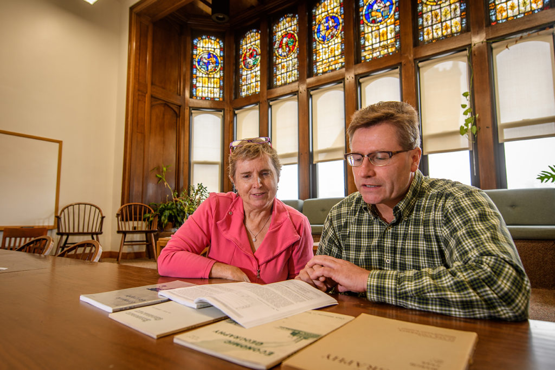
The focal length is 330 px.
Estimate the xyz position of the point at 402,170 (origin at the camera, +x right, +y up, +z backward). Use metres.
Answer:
(0.42, 0.05, -1.11)

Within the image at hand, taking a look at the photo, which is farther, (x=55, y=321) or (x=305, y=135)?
(x=305, y=135)

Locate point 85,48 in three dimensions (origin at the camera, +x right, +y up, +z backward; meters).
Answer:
(-3.18, 2.27, -5.42)

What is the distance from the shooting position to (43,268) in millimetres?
1324

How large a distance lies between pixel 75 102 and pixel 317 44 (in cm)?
420

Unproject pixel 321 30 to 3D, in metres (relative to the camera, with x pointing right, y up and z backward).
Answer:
(0.79, 2.78, -5.87)

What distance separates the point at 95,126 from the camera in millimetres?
5469

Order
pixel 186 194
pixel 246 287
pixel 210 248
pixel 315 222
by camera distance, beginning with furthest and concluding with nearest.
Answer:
1. pixel 186 194
2. pixel 315 222
3. pixel 210 248
4. pixel 246 287

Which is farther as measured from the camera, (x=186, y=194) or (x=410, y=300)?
(x=186, y=194)

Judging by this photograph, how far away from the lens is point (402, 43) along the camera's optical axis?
491 centimetres

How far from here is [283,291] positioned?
0.79m

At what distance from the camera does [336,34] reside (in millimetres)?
5664

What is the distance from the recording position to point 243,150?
5.12 feet

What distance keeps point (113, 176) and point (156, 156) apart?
0.83m

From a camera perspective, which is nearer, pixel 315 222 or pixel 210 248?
pixel 210 248

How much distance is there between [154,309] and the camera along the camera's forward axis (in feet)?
2.30

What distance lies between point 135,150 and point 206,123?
1.63 metres

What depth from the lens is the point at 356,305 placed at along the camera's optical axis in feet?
2.53

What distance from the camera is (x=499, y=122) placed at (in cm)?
422

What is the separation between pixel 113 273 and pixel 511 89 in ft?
16.2

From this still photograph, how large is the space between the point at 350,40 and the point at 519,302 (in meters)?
5.44

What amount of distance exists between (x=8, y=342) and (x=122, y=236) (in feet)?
16.7

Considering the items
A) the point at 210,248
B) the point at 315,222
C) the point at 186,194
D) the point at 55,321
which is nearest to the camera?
the point at 55,321
